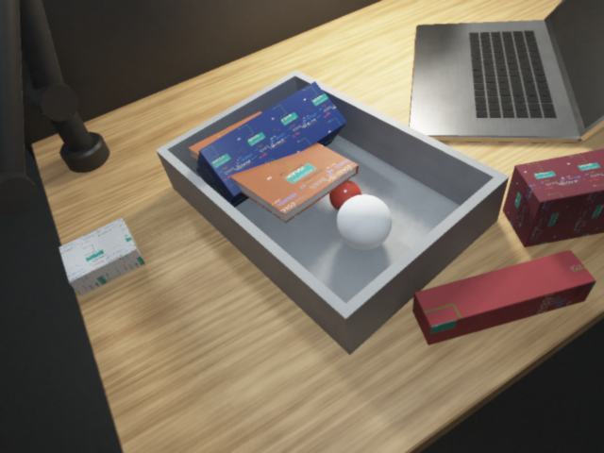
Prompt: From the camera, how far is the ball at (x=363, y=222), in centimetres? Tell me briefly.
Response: It's roughly 53.4 cm from the lens.

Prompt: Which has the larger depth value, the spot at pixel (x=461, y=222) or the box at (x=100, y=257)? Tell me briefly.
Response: The box at (x=100, y=257), by depth.

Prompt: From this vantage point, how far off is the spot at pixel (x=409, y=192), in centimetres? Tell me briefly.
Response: Close to 63.7 cm.

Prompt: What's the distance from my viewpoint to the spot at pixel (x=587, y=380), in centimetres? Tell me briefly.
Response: Maybe 127.7 cm.

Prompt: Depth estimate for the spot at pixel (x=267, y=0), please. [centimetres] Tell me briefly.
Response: The spot at pixel (x=267, y=0) sits about 90.5 cm away.

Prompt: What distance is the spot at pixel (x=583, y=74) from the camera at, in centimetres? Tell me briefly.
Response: Roughly 70.3 cm.

